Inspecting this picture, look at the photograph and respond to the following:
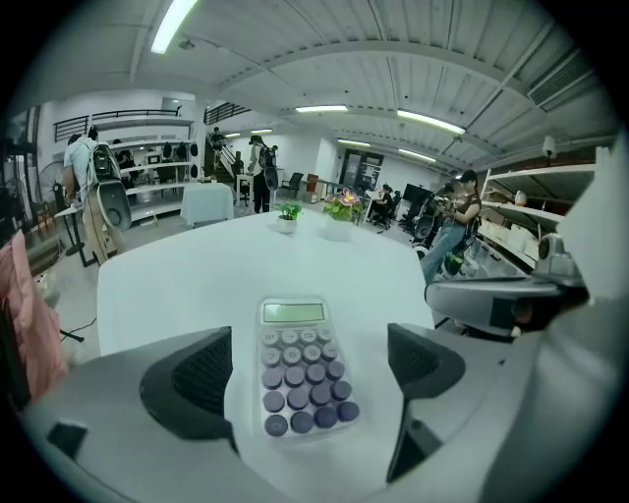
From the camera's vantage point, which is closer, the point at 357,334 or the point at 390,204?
the point at 357,334

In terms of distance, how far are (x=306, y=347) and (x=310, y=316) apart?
45 millimetres

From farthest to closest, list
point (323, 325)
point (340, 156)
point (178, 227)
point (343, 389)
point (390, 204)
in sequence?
point (340, 156) > point (390, 204) > point (178, 227) > point (323, 325) > point (343, 389)

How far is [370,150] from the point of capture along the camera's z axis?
14.732 feet

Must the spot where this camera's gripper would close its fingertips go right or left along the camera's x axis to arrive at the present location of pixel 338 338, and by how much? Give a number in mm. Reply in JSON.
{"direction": "right", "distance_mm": 27}

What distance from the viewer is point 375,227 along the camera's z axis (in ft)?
13.05

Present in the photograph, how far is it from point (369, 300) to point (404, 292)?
0.11 meters

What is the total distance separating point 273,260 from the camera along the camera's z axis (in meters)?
0.31

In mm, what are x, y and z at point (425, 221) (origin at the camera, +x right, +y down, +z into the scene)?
(2083, -600, 2346)

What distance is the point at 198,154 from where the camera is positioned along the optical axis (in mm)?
2156

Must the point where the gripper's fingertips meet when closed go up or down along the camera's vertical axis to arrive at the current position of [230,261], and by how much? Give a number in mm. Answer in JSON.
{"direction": "up", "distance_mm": 37}

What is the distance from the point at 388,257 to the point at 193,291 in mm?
497

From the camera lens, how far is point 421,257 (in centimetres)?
209.8

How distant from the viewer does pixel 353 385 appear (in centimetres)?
13.0

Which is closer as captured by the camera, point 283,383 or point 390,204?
point 283,383

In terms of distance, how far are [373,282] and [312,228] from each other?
291 mm

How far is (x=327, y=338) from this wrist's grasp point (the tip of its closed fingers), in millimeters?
62

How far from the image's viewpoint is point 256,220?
1.611 feet

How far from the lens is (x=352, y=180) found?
5.07m

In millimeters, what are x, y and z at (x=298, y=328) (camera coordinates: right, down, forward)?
(-17, 88, 163)

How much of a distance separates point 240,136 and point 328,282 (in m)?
7.01

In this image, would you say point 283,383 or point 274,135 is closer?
point 283,383

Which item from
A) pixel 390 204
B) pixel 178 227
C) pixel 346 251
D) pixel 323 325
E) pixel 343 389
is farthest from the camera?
pixel 390 204

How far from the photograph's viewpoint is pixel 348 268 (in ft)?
1.11

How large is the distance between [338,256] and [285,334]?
25.9 cm

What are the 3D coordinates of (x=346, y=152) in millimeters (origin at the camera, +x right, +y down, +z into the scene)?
(1227, -3714, 4764)

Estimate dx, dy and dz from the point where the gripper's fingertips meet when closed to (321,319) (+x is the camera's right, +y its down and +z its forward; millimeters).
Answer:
(4, 33, 73)
